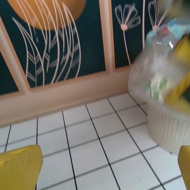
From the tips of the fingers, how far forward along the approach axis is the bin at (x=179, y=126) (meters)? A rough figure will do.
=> Counting only the direction the gripper points, the bin at (x=179, y=126) is ahead of the jaw tips by 0.25 m.
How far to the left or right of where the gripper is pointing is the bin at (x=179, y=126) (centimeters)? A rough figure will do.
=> The lateral shift required before the jaws line up with the bin at (x=179, y=126) is 18 cm to the right.
